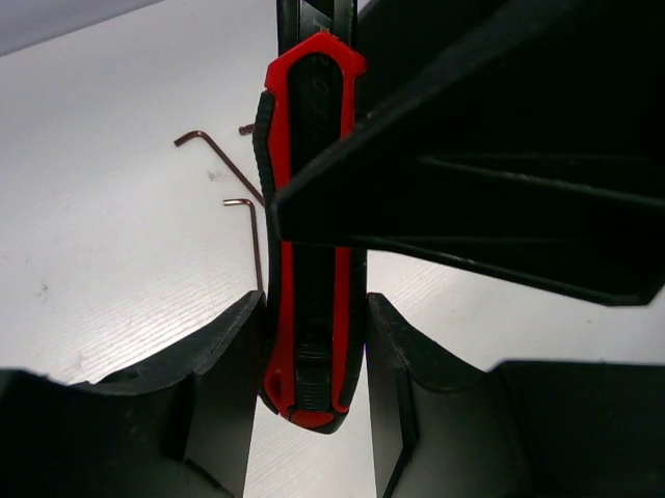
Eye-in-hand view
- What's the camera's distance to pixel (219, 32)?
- The scene depth at pixel (219, 32) is 0.498 m.
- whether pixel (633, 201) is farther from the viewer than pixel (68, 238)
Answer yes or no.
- no
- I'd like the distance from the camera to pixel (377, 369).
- Pixel (377, 369) sits 0.078 m from the camera.
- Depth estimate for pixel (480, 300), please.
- The camera is separated from pixel (480, 300) by 0.414 m.
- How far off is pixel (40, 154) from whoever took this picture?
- Pixel (40, 154) is at a depth of 0.420 m.
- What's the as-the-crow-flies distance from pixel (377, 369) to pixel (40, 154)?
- In the real scene, pixel (377, 369) and pixel (40, 154) are separated by 0.479 m, point to point.
